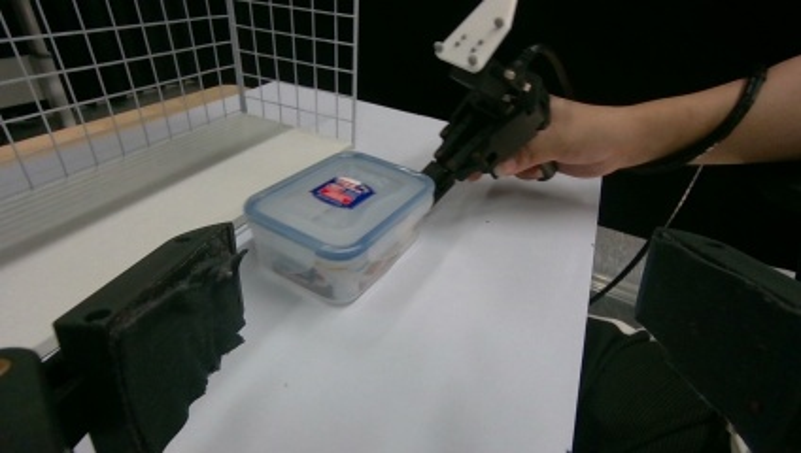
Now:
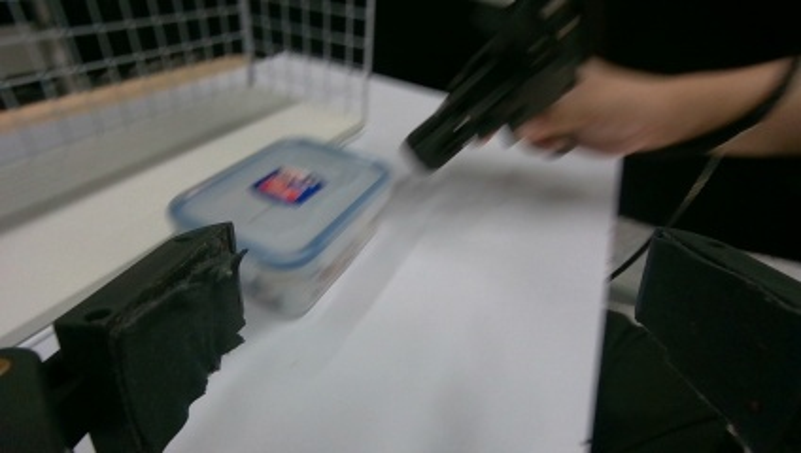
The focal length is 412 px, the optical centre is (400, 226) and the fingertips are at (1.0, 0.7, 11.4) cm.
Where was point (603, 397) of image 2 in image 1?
[587, 406]
